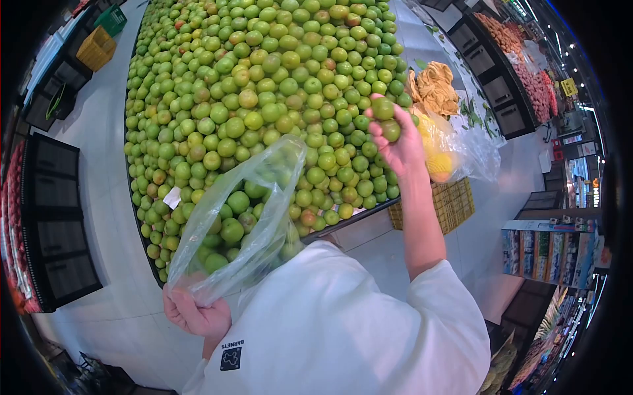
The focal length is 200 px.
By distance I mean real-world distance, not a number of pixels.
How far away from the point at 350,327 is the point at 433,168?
1.498ft

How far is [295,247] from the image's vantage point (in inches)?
15.75

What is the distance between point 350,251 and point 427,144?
3.606ft

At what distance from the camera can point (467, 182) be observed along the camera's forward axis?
3.324ft

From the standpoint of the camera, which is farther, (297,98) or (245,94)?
(297,98)

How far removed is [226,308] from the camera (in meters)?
0.25

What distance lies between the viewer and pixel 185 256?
182 millimetres

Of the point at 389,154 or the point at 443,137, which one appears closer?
the point at 389,154

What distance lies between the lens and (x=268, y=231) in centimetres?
24.3

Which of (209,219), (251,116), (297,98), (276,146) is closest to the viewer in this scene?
(209,219)

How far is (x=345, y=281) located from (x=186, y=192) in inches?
14.85

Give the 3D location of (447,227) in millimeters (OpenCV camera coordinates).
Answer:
(788, 143, 944)

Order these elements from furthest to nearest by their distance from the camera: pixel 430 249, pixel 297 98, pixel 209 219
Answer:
pixel 297 98
pixel 430 249
pixel 209 219

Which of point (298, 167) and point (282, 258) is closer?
point (298, 167)

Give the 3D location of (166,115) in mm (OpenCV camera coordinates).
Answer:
(-331, -203, 355)

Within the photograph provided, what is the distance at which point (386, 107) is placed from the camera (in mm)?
275

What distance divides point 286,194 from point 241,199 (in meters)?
0.11

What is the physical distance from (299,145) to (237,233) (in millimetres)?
166

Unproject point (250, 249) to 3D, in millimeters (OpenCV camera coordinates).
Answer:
(-68, 55, 227)

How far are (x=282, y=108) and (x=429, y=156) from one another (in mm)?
403

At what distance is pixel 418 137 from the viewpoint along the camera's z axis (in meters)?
0.28

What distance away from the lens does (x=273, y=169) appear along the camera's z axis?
0.40 metres

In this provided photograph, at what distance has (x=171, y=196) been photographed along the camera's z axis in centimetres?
39.4
